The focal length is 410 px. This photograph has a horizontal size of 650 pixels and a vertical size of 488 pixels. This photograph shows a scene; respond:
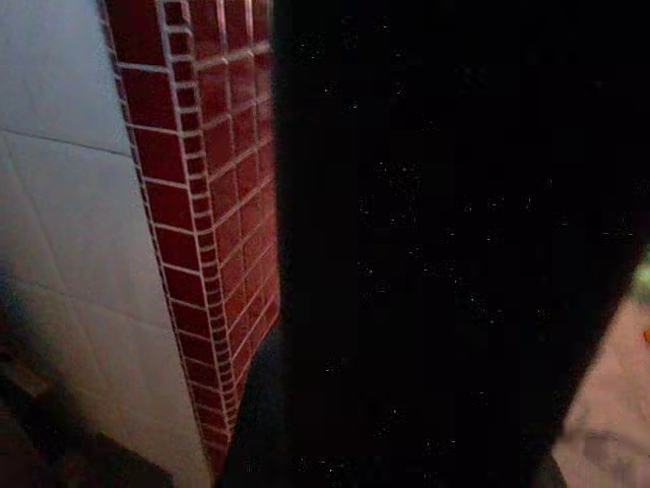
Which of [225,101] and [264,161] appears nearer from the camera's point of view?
[225,101]

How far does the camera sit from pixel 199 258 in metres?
0.398

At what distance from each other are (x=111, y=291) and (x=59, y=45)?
0.279 meters

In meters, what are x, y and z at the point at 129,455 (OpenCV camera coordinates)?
(-0.371, 0.418, 0.804)

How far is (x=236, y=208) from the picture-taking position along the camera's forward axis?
41.7 centimetres

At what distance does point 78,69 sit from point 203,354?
0.315m

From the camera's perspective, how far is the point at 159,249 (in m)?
0.410

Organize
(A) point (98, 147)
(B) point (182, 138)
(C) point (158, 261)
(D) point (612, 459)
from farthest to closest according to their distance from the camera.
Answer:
1. (D) point (612, 459)
2. (C) point (158, 261)
3. (A) point (98, 147)
4. (B) point (182, 138)

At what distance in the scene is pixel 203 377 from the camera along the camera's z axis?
0.517 m

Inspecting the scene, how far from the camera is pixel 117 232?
431 mm

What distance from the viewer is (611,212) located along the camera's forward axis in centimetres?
4.8

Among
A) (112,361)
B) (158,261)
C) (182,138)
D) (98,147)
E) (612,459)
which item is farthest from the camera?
(612,459)

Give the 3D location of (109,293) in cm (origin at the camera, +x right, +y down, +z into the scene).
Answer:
(-25.7, 6.5, 50.4)

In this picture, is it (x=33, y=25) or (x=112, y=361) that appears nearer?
(x=33, y=25)

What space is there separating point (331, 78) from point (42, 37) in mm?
383

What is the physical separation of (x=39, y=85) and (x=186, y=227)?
0.170 meters

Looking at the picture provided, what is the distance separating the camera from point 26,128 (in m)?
0.394

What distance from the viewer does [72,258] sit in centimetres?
49.1

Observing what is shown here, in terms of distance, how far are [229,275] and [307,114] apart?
401 millimetres

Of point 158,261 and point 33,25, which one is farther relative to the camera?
point 158,261

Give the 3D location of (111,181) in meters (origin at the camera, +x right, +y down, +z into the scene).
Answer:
(-0.198, -0.055, 0.391)

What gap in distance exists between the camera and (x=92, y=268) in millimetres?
487

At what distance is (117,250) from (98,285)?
8.4 cm
